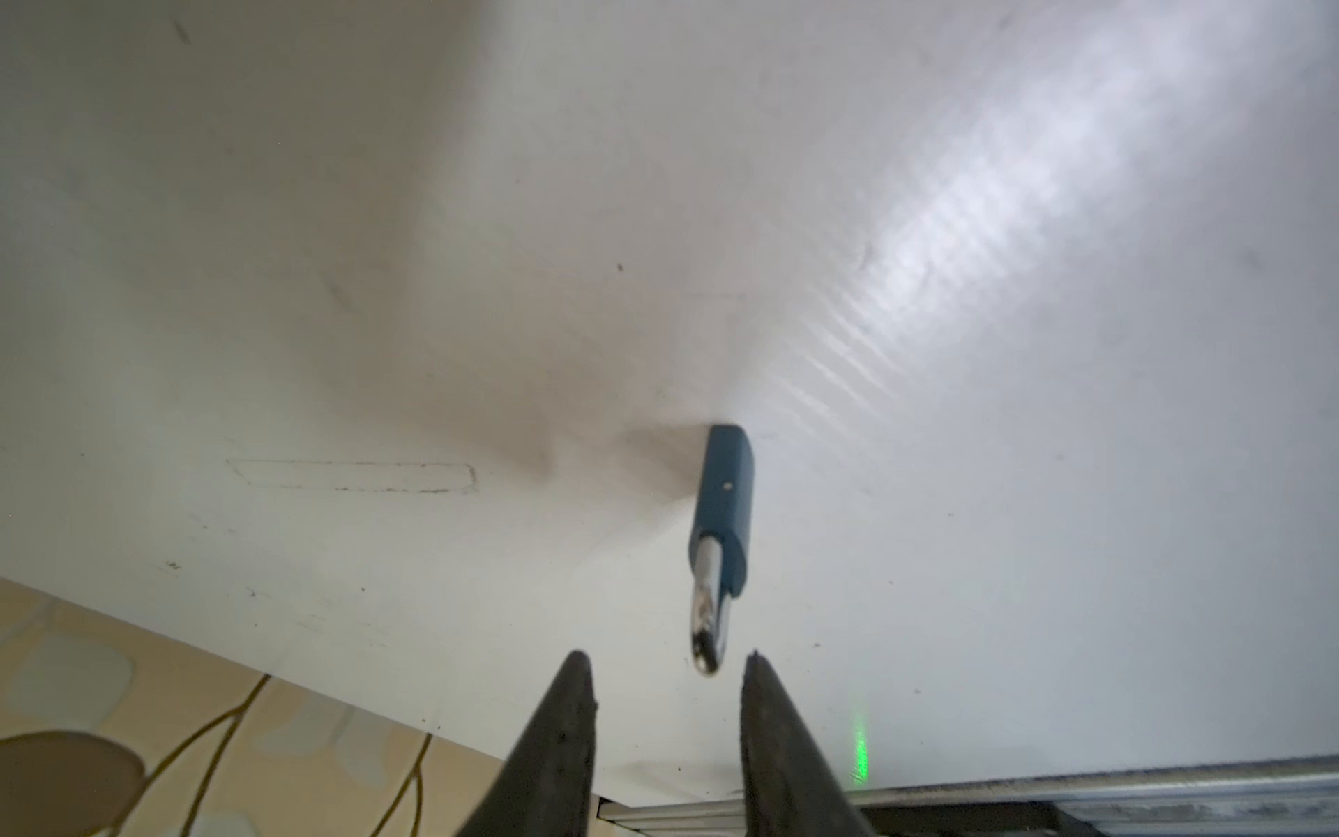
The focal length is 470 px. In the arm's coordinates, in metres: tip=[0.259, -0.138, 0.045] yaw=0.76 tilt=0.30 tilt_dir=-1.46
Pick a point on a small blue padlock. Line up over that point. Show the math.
Small blue padlock: pixel (720, 499)
Going straight down, the gripper lands at: (691, 522)
Offset right in the picture: about 0.008 m
Offset up in the picture: about 0.033 m
Picture right, in the arm's axes = (cos(yaw), sin(yaw)) = (cos(0.76), sin(0.76)) = (0.725, 0.689)
Picture up, in the arm's axes = (-sin(yaw), cos(yaw)) = (-0.689, 0.725)
Move = offset right * picture right + offset up * picture up = 0.008 * (0.725, 0.689) + 0.033 * (-0.689, 0.725) = (-0.017, 0.029) m
Goal = tip + move = (0.259, -0.138) + (-0.017, 0.029) = (0.242, -0.109) m
Length of the move = sqrt((-0.017)^2 + 0.029^2) = 0.034 m
Lined up before the move (within 0.02 m)? 0.034 >= 0.02, so no
